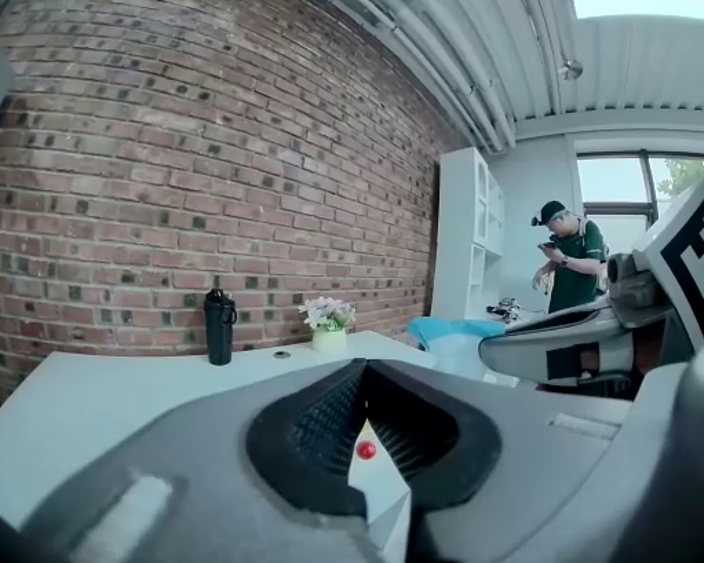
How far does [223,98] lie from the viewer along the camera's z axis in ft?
1.523

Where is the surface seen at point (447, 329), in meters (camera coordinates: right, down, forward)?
(0.077, 0.041, 0.160)

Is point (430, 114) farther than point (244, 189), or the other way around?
point (430, 114)

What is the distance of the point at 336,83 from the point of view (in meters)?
0.707

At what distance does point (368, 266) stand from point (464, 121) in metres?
1.896

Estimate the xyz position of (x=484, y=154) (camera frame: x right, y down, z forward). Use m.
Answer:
(1.589, -1.498, 1.950)

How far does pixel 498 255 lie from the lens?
1639 millimetres

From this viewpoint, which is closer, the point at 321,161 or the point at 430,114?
the point at 321,161

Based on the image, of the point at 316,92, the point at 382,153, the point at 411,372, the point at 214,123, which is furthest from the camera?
the point at 382,153

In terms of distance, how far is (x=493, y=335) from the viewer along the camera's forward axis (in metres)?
0.141

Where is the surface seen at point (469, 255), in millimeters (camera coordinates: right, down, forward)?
(702, -148, 1135)

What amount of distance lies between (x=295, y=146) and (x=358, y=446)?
87.1 cm

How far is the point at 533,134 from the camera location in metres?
1.466

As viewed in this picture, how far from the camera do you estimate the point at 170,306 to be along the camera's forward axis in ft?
1.635

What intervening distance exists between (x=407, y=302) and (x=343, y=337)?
2.038 ft

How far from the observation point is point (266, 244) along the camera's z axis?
66.6 centimetres

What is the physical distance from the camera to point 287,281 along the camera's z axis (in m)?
0.735

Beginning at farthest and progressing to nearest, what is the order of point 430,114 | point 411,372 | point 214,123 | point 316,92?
point 430,114, point 316,92, point 214,123, point 411,372

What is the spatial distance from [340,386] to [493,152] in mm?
2814

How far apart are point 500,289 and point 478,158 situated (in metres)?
1.420

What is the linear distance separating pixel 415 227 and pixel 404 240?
14.5 cm

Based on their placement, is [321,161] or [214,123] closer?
[214,123]

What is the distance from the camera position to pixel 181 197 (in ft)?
1.547
